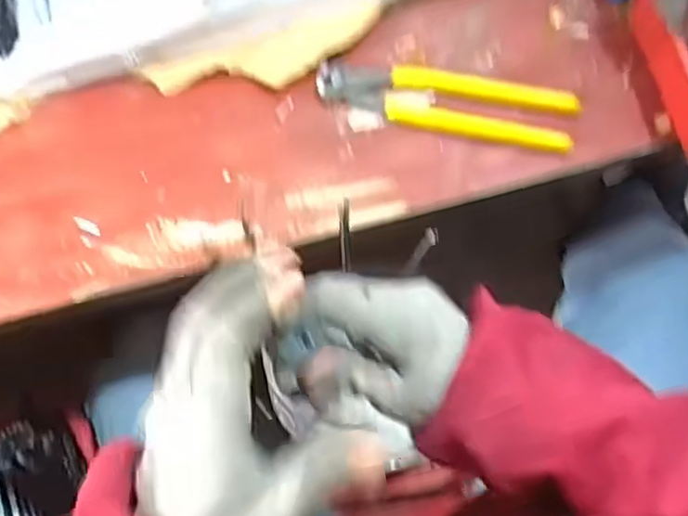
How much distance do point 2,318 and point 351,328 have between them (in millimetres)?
307

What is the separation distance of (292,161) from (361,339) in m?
0.227

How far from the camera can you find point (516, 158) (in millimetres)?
506

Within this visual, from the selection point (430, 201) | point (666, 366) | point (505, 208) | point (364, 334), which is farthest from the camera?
point (505, 208)

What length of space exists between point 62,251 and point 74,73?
5.62 inches

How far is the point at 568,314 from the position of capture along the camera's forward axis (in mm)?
687

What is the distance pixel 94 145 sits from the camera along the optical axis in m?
0.531

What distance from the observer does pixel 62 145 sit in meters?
0.533

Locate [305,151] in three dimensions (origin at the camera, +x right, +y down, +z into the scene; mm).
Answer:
(-30, -82, 520)

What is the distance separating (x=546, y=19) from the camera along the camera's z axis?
1.803ft

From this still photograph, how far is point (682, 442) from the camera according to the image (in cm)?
32.4

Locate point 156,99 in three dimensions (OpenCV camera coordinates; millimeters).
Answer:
(-151, -127, 542)

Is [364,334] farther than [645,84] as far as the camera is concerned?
No

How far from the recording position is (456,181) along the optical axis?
1.655ft

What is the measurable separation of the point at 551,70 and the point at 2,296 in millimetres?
456

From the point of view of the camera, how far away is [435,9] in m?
0.553

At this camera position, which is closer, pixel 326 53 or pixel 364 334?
pixel 364 334

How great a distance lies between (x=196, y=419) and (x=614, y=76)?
1.405ft

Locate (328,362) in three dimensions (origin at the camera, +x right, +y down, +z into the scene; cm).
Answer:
(-0.8, 5.1, 32.6)

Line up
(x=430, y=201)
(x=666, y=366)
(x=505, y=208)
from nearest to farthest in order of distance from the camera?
(x=430, y=201)
(x=666, y=366)
(x=505, y=208)

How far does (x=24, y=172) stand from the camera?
526 mm

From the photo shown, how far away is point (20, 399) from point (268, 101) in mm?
476

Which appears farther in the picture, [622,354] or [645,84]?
[622,354]
